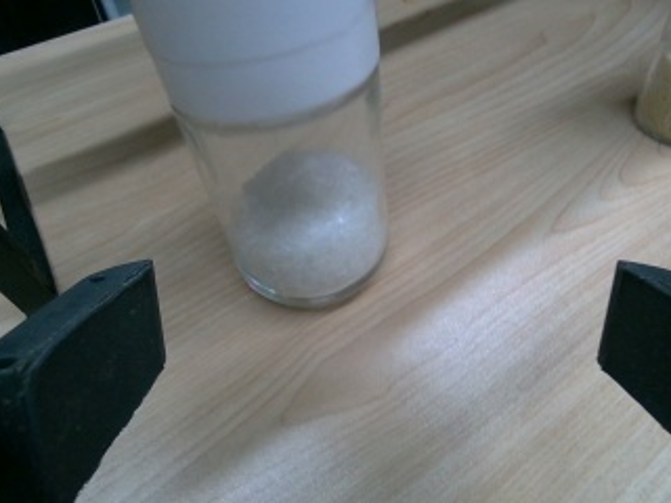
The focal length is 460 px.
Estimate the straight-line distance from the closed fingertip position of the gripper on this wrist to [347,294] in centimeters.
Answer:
5.7

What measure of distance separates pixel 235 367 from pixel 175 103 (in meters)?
0.09

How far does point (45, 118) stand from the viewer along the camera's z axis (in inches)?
12.20

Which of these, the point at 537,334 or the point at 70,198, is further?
the point at 70,198

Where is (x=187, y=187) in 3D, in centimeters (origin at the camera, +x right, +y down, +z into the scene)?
(-7.6, -3.3, 23.5)

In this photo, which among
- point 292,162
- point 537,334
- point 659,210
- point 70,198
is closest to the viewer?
point 292,162

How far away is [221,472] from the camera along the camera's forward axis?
0.13 meters

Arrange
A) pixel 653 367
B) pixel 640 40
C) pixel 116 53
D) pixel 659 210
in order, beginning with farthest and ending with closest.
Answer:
pixel 116 53 > pixel 640 40 > pixel 659 210 > pixel 653 367

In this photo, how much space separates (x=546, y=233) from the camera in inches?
7.21

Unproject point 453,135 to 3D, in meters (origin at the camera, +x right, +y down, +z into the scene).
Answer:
(0.062, -0.061, 0.239)

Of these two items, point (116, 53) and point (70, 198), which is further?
point (116, 53)

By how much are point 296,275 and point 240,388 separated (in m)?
0.04

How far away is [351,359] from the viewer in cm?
15.5

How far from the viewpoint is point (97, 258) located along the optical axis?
205 millimetres

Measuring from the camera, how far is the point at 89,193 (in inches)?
9.50

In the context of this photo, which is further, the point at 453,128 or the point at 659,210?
the point at 453,128

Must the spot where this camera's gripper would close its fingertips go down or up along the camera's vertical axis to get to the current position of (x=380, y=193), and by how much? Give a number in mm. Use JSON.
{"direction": "up", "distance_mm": 27}

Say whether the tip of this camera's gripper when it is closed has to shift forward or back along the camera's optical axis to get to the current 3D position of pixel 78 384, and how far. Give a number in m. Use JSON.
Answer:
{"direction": "back", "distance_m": 0.047}

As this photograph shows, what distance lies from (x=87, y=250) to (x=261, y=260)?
0.11 metres

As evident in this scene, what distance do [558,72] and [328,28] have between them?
0.23m

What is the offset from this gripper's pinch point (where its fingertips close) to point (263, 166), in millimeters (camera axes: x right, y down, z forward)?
(-28, -30, 8)

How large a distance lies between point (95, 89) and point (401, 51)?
225 millimetres

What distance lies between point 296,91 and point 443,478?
0.11 m

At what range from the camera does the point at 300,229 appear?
0.14m

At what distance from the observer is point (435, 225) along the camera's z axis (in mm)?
195

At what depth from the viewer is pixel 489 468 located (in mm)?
125

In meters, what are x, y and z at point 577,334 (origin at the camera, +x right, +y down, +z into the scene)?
(0.080, 0.027, 0.151)
